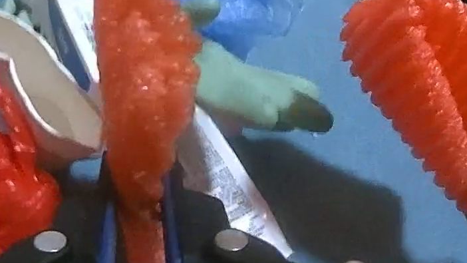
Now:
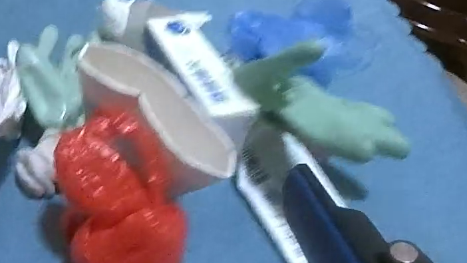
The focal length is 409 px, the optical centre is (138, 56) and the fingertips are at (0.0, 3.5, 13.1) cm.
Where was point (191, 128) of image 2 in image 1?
[61, 94]
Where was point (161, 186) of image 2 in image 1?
[29, 156]
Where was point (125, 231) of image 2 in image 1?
out of view
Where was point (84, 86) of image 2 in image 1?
out of view
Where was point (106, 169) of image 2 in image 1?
out of view
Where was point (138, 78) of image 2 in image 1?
[12, 41]
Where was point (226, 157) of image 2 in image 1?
[97, 126]
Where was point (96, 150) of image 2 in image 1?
out of view
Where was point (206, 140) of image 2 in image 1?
[76, 107]
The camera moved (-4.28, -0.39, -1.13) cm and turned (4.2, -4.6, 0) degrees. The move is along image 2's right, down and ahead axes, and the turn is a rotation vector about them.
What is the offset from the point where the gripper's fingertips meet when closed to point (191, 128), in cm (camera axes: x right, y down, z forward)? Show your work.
In image 1: (61, 94)
Lens distortion: small
With the camera's turn undone = (61, 94) rotated by (-4.2, 4.6, 0) degrees = (94, 124)
Disparity in x = 94 - 191 = -97 px
Pixels from centre = 94 - 138 = -44 px
Depth = (focal length × move right - pixels from centre × move ahead) / disparity = (409 × (-4.28) - (-44) × (-1.13)) / (-97) = (-1750.52 - 49.72) / (-97) = -1800.24 / (-97) = 18.6 cm
Right of the camera = (x - centre x) × depth / focal length = (191 - 138) × 18.6 / 409 = 2.4 cm
Down from the camera = (y - centre y) × depth / focal length = (128 - 56) × 18.6 / 409 = 3.3 cm
Offset = (right, down, depth) - fingertips = (2.4, 3.3, 18.6) - (0.0, 3.5, 13.1) = (2.4, -0.2, 5.5) cm
Between the fingers? no
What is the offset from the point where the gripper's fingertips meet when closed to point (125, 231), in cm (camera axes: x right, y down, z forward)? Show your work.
In image 1: out of view, so can't triangulate
Estimated depth ≈ 16.1 cm
Right of the camera ≈ -0.5 cm
Down from the camera ≈ 7.3 cm
Offset = (right, down, depth) - fingertips = (-0.5, 7.3, 16.1) - (0.0, 3.5, 13.1) = (-0.5, 3.8, 3.0) cm
Between the fingers? no
